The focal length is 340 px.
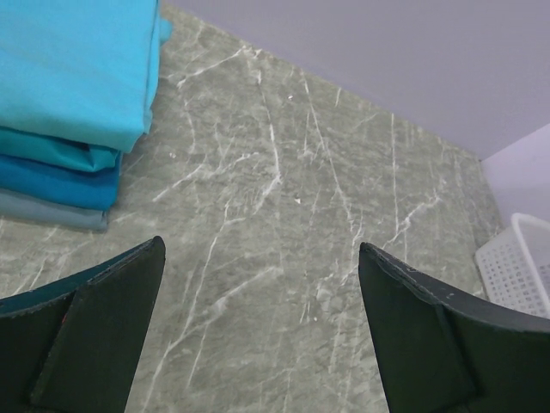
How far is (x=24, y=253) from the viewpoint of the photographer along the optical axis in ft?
0.91

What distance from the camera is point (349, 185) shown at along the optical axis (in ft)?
1.78

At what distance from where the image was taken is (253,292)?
1.220 feet

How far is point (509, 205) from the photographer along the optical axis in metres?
0.82

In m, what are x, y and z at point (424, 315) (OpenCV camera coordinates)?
(0.038, 0.027, 0.084)

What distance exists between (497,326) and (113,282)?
9.9 cm

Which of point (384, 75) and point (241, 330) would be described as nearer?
point (241, 330)

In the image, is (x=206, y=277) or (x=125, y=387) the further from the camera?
(x=206, y=277)

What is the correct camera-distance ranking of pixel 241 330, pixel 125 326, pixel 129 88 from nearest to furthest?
pixel 125 326 < pixel 129 88 < pixel 241 330

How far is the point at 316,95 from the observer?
0.60 meters

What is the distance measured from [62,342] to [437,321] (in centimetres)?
8.8

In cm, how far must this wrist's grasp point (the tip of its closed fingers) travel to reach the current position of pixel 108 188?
20.6

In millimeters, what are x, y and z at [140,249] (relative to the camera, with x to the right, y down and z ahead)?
(-51, 15, 129)

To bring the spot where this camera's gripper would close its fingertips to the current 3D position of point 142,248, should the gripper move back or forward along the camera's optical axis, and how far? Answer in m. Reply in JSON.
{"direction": "back", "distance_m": 0.019}

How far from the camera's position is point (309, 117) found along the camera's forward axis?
22.27 inches

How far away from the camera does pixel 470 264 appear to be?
24.83 inches

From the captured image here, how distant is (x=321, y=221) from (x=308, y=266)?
7.6 centimetres

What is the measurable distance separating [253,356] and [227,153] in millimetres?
246

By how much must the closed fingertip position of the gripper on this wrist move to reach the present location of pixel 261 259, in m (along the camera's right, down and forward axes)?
(-0.008, 0.042, 0.246)

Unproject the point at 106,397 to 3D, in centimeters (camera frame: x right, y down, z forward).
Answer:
(-5.0, 5.6, 9.9)

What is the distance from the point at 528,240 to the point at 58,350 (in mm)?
805

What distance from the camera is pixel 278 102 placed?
0.54 metres

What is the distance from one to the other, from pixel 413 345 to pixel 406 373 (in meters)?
0.01

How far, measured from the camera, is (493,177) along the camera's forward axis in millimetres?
869

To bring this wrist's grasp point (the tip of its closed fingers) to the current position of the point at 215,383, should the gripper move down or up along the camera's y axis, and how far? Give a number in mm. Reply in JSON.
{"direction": "down", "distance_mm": 144}

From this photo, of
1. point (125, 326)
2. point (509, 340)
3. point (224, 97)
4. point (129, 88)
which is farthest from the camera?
point (224, 97)

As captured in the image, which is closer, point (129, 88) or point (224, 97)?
point (129, 88)
